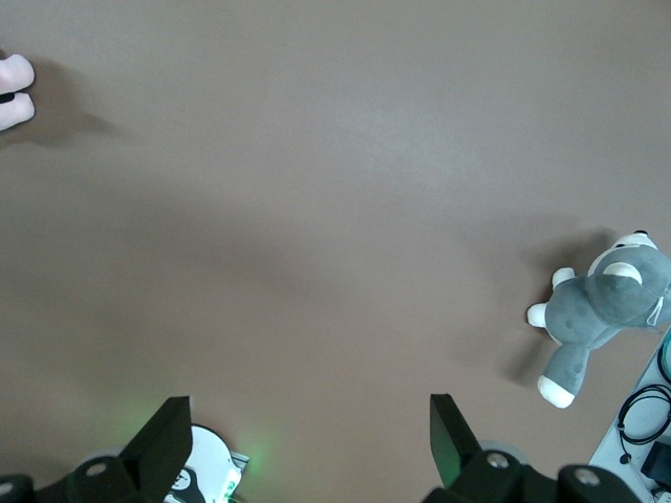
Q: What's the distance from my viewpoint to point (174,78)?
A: Depth: 60.1 cm.
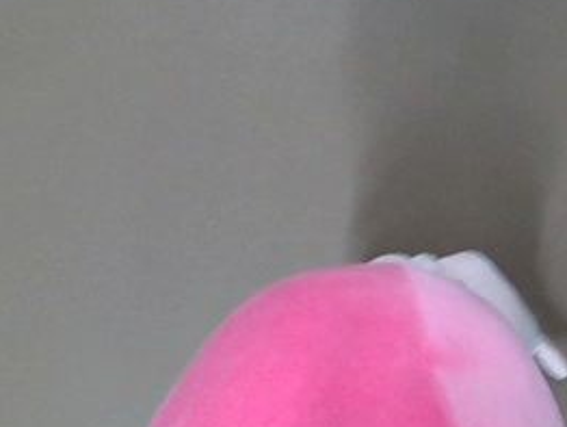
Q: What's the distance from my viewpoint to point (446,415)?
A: Depth: 16.3 cm.
